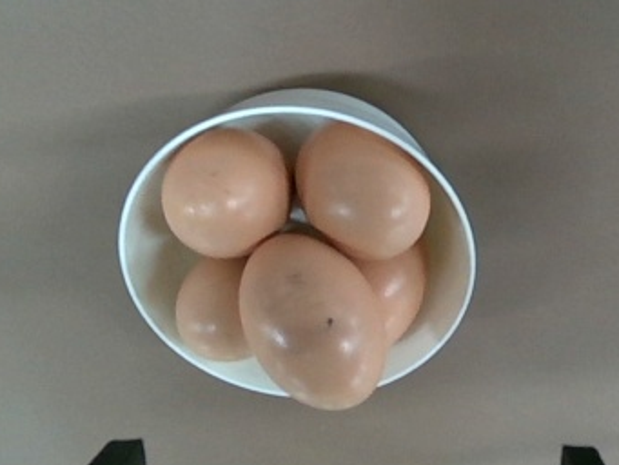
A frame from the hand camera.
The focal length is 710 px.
To get the bowl at (x=447, y=238) out of the picture by the longest sideways route, do I slide it left or right? -> left
From the middle of the image, which direction, left or right, should a sideways sweep go so that it meets the bowl at (x=447, y=238) on its way to the border? -> right
